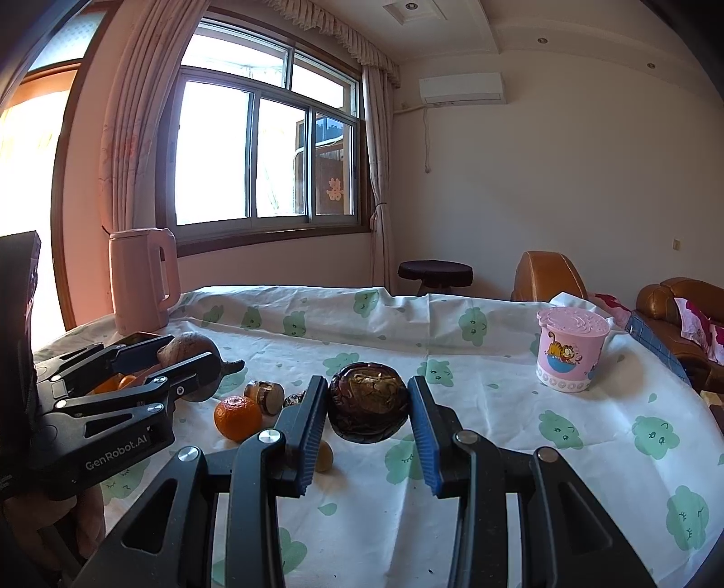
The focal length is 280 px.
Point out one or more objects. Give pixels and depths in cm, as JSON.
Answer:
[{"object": "wrinkled dark fruit", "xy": [366, 400], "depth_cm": 10.8}, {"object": "orange", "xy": [238, 417], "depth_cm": 21.0}, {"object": "table", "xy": [497, 429], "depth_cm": 22.7}]

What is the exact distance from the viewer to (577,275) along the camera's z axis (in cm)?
102.6

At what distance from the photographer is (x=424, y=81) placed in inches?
74.77

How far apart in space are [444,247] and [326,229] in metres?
1.109

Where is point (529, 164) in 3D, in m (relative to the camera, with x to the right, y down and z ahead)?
(1.391, -1.244, 1.811)

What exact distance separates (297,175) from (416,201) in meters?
1.162

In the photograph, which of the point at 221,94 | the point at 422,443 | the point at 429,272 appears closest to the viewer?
the point at 422,443

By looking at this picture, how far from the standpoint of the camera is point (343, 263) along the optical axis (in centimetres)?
218.5

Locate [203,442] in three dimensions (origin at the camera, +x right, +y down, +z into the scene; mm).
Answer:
(-151, 123, 207)

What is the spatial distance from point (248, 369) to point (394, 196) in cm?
251.6

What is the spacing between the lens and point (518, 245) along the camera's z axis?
2.075m

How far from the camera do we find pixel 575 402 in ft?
0.801

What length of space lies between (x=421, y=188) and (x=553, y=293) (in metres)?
1.754

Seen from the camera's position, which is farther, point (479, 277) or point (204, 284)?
point (479, 277)

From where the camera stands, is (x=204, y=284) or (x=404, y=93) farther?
(x=404, y=93)

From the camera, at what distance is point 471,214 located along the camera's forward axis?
221.8 centimetres

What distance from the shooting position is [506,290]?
2234mm

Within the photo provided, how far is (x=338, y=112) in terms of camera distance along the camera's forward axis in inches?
73.25
